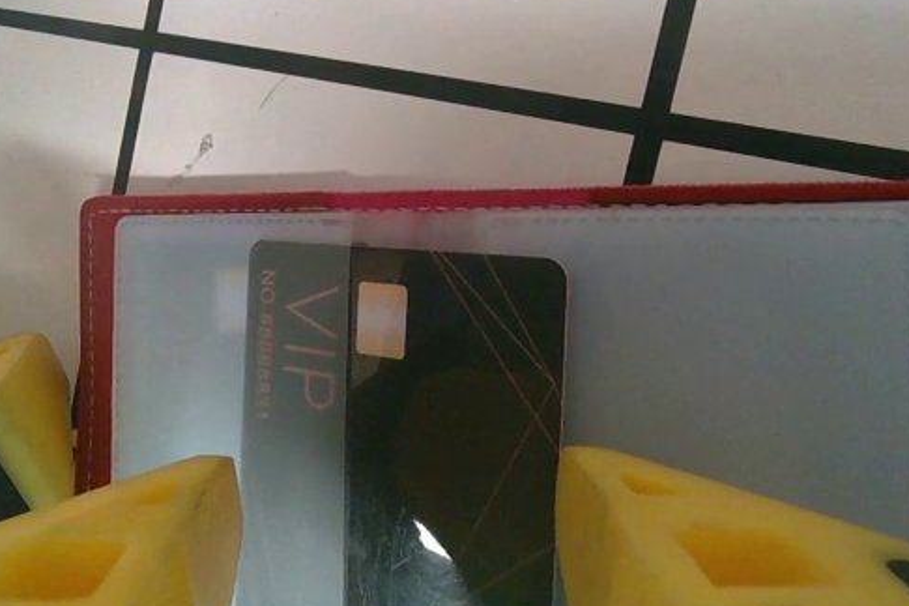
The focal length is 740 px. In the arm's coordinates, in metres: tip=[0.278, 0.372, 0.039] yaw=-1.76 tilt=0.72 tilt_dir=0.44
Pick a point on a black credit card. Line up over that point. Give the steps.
Black credit card: pixel (410, 431)
Where the gripper would land: (440, 467)
Error right in the image ≈ -0.005 m
Error up in the image ≈ 0.005 m
Image right, in the arm's axes = (cos(yaw), sin(yaw)) = (cos(-1.76), sin(-1.76)) = (-0.188, -0.982)
Image up, in the arm's axes = (-sin(yaw), cos(yaw)) = (0.982, -0.188)
Move = error right * image right + error up * image up = -0.005 * (-0.188, -0.982) + 0.005 * (0.982, -0.188) = (0.006, 0.004) m
Goal = tip + move = (0.278, 0.372) + (0.006, 0.004) = (0.284, 0.376) m
Length of the move = sqrt(0.006^2 + 0.004^2) = 0.007 m
Lined up already (within 0.02 m)? 0.007 < 0.02, so yes
